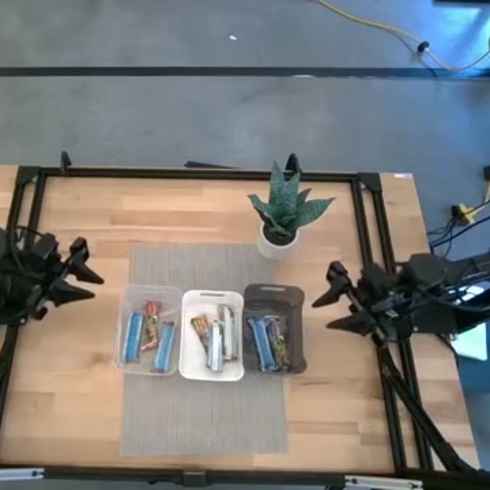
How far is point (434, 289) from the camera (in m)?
0.808
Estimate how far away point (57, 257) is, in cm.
83.4
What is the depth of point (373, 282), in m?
0.769
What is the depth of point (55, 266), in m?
0.836
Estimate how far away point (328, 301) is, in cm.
84.9
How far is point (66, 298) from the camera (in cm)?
81.4
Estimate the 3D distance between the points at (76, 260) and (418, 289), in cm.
63.6
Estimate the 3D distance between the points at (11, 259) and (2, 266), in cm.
2.1
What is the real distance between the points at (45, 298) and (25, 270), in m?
0.074
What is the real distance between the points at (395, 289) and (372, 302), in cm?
5.9
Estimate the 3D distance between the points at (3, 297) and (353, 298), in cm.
72.0
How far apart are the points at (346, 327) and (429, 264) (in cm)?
18.2
